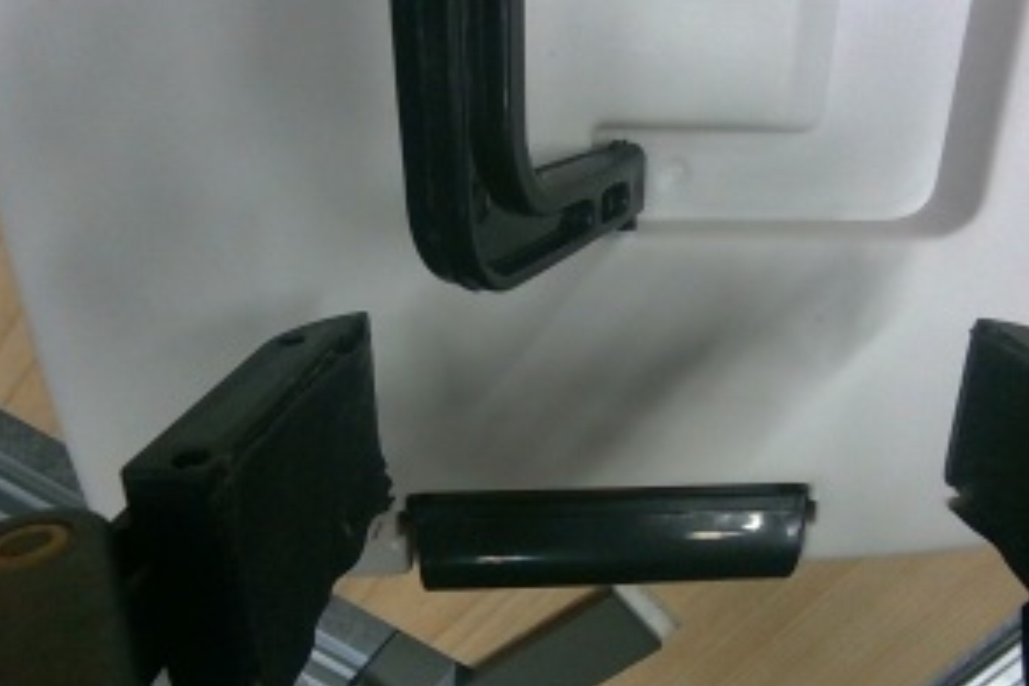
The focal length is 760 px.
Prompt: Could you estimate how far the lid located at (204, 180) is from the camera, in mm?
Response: 105 mm

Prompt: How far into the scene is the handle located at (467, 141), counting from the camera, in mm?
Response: 66 mm

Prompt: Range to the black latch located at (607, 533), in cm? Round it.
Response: 13 cm

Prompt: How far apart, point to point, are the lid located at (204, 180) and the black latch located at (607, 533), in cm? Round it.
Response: 8 cm

